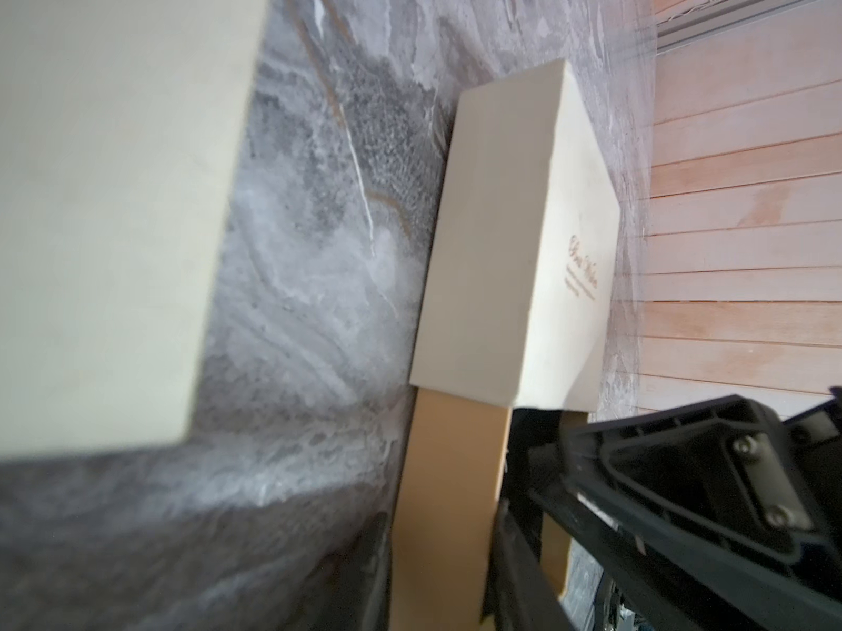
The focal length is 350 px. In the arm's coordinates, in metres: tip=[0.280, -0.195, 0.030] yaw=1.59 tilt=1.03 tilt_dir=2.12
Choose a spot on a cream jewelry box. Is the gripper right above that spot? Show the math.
Cream jewelry box: pixel (513, 245)
Going straight down, the gripper lands at: (441, 522)
Offset right in the picture ≈ 0.010 m
Offset up in the picture ≈ 0.069 m
Picture right, in the arm's axes = (cos(yaw), sin(yaw)) = (cos(1.59), sin(1.59)) = (-0.019, 1.000)
Picture up, in the arm's axes = (-sin(yaw), cos(yaw)) = (-1.000, -0.019)
Move = offset right * picture right + offset up * picture up = 0.010 * (-0.019, 1.000) + 0.069 * (-1.000, -0.019) = (-0.069, 0.009) m
Goal = tip + move = (0.280, -0.195) + (-0.069, 0.009) = (0.211, -0.186) m
Length of the move = sqrt((-0.069)^2 + 0.009^2) = 0.070 m
Lined up (within 0.02 m)? 0.070 >= 0.02, so no
